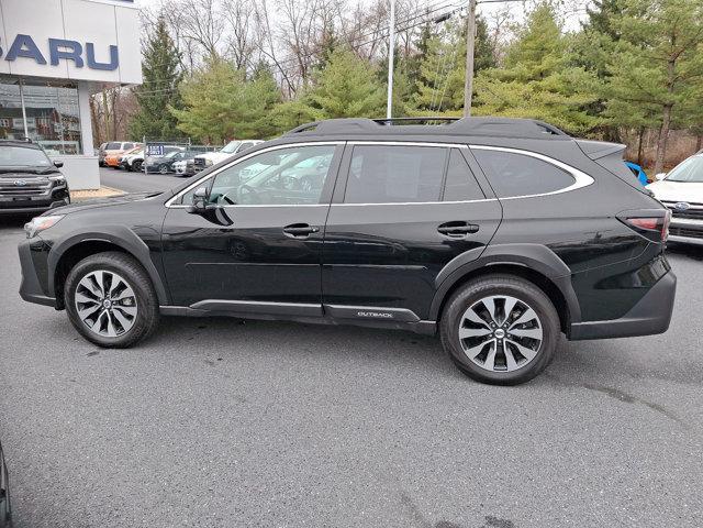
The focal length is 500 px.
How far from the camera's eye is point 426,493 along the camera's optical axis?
8.04 ft

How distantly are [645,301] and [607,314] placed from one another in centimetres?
25

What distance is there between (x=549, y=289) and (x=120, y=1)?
16.2m

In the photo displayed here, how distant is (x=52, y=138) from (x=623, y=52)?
20920 millimetres

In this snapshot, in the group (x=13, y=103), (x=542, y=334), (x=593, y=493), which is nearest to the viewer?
(x=593, y=493)

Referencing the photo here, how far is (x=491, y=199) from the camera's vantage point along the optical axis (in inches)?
135

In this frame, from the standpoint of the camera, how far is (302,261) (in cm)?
365

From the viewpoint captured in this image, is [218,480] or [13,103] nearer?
[218,480]

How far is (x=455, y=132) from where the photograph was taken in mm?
3633

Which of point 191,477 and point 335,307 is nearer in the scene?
point 191,477

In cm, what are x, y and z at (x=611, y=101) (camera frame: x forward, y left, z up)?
(2019, -1041, 650)

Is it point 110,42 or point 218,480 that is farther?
point 110,42

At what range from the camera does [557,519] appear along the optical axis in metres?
2.28

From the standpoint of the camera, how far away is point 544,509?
7.68 ft

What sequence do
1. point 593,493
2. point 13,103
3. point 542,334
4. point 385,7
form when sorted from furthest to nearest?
1. point 385,7
2. point 13,103
3. point 542,334
4. point 593,493

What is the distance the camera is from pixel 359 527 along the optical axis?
2230 millimetres

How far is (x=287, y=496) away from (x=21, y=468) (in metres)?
1.41

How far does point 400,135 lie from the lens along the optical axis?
3662mm

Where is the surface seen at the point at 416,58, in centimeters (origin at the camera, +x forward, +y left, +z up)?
(3584, -465, 1458)

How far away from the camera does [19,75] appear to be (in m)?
13.9

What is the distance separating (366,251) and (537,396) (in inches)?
59.9

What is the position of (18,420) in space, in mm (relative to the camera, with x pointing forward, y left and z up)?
(3023, 2002, -940)

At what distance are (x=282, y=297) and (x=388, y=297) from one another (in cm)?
80
